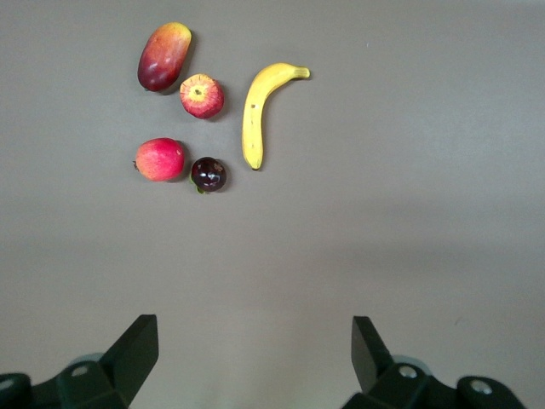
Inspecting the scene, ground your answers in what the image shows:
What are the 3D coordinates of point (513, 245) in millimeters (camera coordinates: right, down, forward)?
(431, 68, 591)

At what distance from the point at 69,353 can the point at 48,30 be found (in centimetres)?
62.6

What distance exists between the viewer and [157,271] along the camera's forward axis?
2.102 feet

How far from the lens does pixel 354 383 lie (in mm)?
649

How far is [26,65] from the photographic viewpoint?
0.60 m

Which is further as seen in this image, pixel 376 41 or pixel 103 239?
pixel 103 239

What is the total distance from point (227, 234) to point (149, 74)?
0.30 m

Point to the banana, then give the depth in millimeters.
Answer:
[255, 111], 549 millimeters

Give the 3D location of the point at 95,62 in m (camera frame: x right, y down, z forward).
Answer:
(-0.325, -0.264, 0.593)

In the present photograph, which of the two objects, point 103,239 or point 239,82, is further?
point 103,239

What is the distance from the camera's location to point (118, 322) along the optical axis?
661mm

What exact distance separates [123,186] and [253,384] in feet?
1.53

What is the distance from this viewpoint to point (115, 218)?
0.63 metres

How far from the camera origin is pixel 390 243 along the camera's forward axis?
60.5 cm

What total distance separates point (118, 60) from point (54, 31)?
0.411 feet

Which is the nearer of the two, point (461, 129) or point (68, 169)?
point (461, 129)

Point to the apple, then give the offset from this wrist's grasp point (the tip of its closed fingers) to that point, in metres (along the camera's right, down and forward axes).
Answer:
(201, 95), offset (-0.108, -0.243, 0.364)

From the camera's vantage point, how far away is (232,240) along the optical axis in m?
0.62

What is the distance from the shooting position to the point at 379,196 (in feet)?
1.95
